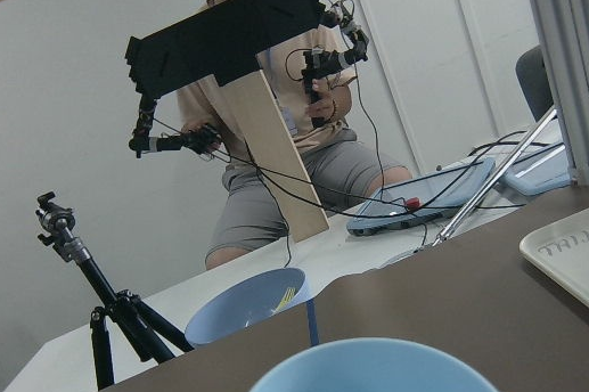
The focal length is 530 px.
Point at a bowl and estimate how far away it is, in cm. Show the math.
Position in the image: (270, 292)
Opposite edges: (185, 331), (305, 276)
Span in the image = sqrt((305 - 185)^2 + (331 - 276)^2) = 132 px
Physical span: about 19.6 cm
Depth = focal length * physical span / span in the image = 530 * 19.6 / 132 = 78.7 cm
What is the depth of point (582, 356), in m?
0.394
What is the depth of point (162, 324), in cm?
80.3
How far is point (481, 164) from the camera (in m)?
1.144
